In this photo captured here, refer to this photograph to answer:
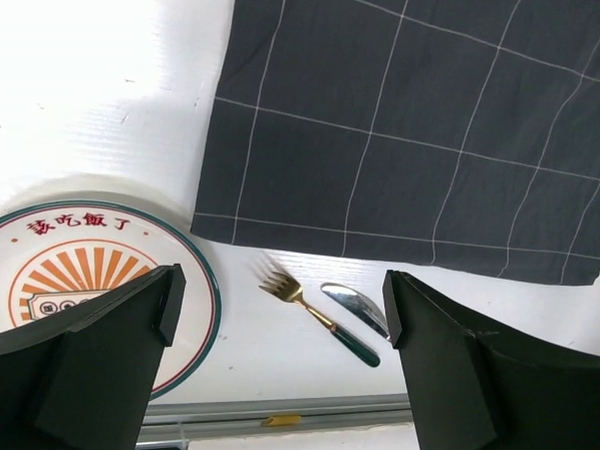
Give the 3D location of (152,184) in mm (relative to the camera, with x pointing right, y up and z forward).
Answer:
(-113, 31, 300)

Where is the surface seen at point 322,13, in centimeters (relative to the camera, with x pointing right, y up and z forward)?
(1.6, 15.1, 28.3)

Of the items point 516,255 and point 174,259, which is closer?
point 174,259

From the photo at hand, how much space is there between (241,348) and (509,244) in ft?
0.991

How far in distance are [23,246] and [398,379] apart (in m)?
0.408

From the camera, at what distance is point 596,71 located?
1.206ft

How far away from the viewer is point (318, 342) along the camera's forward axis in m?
0.409

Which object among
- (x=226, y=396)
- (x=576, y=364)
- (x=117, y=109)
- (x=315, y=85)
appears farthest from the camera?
(x=226, y=396)

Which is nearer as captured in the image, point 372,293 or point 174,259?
point 174,259

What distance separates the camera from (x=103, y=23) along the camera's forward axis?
0.252 metres

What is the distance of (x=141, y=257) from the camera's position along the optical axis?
31.6cm

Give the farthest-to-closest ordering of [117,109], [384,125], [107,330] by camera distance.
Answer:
1. [384,125]
2. [117,109]
3. [107,330]

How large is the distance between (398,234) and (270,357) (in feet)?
0.587

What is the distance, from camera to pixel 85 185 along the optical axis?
0.940ft

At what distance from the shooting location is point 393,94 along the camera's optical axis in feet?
1.058

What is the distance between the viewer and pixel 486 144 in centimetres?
36.7

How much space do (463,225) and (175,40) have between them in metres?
0.304

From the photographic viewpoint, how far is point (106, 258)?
0.308 metres

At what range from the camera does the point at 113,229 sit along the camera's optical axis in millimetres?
298

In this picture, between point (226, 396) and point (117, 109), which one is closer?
point (117, 109)

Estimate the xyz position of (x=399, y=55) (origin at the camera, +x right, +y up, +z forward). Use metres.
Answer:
(0.079, 0.133, 0.312)

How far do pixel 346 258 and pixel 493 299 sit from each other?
0.716ft
